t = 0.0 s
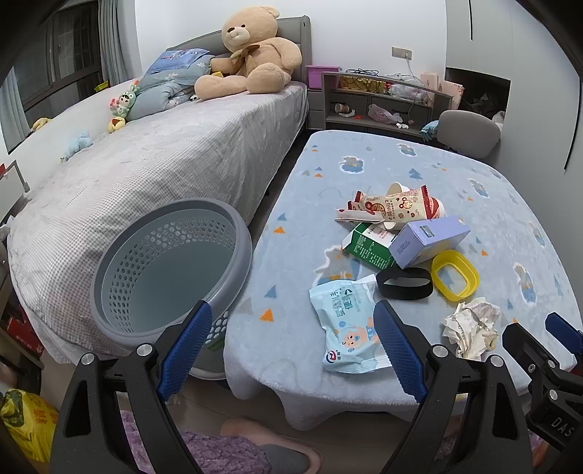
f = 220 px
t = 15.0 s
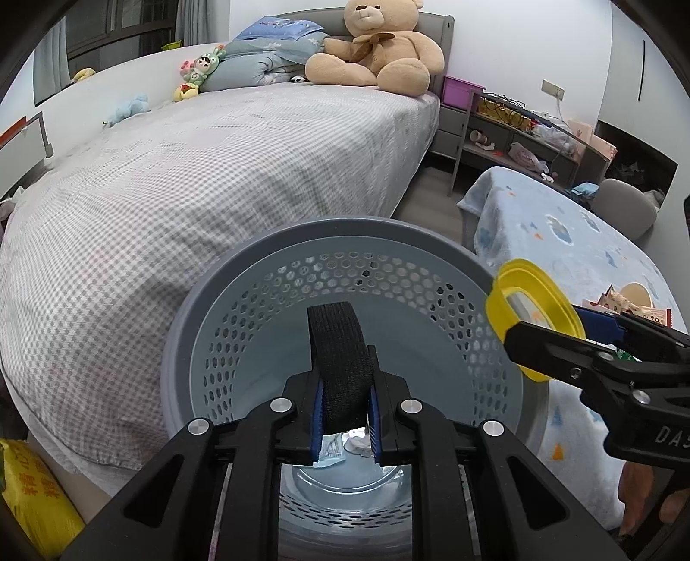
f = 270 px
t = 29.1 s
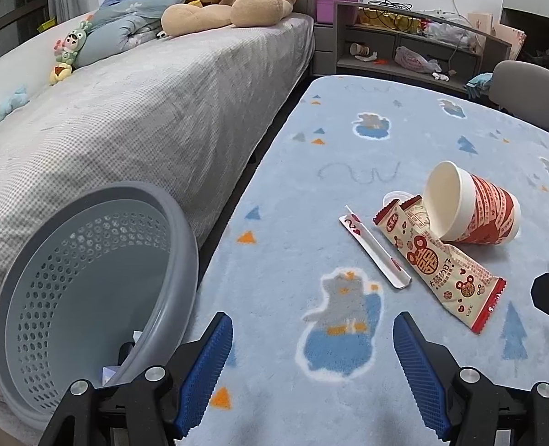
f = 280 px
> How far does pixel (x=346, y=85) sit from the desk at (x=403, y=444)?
56 cm
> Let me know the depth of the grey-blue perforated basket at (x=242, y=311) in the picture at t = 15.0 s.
23 cm
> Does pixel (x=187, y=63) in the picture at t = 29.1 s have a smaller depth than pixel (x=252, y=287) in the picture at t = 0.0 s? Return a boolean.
false
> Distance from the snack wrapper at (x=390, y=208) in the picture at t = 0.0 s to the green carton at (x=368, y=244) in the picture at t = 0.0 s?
5 cm
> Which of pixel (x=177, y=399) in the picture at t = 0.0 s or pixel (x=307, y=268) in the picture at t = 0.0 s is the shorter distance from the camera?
pixel (x=307, y=268) in the picture at t = 0.0 s
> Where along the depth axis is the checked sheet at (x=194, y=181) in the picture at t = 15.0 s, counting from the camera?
20 cm
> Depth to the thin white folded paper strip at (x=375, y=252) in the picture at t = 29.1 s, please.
22 cm
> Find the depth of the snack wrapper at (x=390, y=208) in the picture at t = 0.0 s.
26 cm
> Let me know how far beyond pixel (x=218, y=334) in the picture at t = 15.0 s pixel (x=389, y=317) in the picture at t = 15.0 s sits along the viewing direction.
10 cm
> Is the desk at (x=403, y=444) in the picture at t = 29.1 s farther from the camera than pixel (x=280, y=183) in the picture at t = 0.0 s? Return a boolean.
false
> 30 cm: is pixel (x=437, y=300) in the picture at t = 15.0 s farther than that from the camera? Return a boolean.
false
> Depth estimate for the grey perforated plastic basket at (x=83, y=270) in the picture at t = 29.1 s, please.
32 cm
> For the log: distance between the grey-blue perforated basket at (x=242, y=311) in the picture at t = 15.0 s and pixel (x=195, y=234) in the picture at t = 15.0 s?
8 cm
